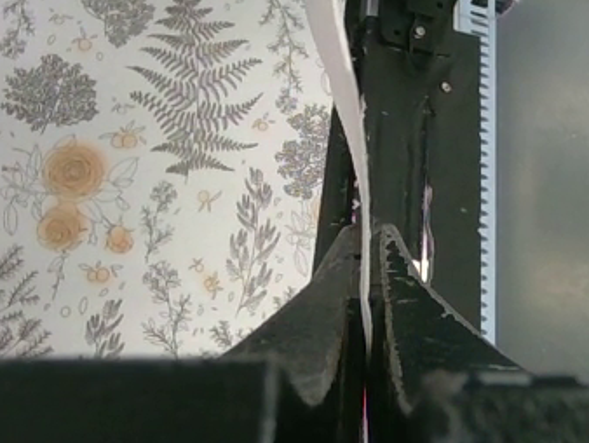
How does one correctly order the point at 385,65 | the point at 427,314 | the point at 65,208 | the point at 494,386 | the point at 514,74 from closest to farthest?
the point at 494,386 → the point at 427,314 → the point at 65,208 → the point at 385,65 → the point at 514,74

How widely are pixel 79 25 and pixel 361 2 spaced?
0.233 m

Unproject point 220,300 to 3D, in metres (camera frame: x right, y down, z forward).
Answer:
(-0.051, 0.055, 0.499)

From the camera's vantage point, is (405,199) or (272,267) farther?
(405,199)

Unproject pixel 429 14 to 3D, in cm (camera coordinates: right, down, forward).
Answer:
(12.0, -18.3, 58.5)

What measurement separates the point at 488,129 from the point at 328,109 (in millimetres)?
148

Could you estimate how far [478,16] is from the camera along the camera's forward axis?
2.016 ft

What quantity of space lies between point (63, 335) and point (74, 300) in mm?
23

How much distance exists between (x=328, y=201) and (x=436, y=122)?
0.122 meters

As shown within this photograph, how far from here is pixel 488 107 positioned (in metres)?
0.592

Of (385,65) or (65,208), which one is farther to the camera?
(385,65)

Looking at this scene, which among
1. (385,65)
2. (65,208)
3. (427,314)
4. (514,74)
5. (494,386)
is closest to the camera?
(494,386)

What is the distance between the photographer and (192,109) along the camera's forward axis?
20.71 inches

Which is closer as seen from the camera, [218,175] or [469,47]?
[218,175]

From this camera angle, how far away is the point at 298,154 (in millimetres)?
540

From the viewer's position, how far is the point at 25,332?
0.465 meters

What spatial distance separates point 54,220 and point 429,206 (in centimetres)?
28.0

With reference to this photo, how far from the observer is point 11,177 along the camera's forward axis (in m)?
0.483

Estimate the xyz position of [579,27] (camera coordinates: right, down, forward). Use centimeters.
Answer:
(28.7, -19.5, 64.5)

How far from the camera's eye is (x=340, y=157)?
550 mm

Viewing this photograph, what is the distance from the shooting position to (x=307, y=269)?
521 mm

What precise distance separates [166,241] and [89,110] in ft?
0.361

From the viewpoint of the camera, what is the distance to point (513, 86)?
60.6cm
